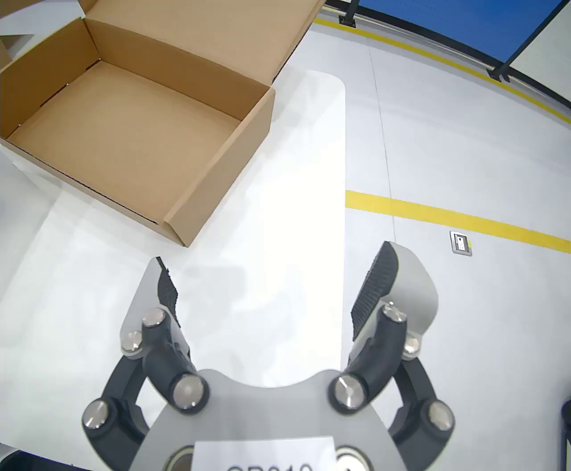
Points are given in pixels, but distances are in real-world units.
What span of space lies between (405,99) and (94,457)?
5.820ft

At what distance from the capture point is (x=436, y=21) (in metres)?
1.39

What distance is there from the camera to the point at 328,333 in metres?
0.23

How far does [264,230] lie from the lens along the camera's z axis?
0.861 ft

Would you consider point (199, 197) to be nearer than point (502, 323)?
Yes

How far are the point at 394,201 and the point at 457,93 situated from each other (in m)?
1.15

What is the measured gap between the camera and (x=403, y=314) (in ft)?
0.25

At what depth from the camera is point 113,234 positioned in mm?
237

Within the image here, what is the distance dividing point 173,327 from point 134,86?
39.2 centimetres

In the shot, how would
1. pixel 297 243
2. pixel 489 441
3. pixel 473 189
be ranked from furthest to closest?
pixel 473 189
pixel 489 441
pixel 297 243

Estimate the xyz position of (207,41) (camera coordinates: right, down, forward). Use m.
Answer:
(-0.094, -0.252, 0.259)

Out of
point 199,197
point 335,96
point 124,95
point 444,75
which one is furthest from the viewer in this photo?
point 444,75

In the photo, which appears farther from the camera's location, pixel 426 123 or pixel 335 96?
pixel 426 123

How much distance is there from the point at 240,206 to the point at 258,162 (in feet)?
0.24

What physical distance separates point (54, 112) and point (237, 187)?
0.29m

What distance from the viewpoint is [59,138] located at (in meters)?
0.27

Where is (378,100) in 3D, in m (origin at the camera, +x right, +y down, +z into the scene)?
(0.578, -0.808, 1.224)

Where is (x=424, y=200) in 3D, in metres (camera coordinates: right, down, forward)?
(0.685, -0.171, 1.009)

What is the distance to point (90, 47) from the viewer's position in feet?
0.93

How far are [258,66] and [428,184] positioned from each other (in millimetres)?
1100

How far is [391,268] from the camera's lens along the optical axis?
87 millimetres

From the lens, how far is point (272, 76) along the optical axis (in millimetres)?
257

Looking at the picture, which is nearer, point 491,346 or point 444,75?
point 491,346
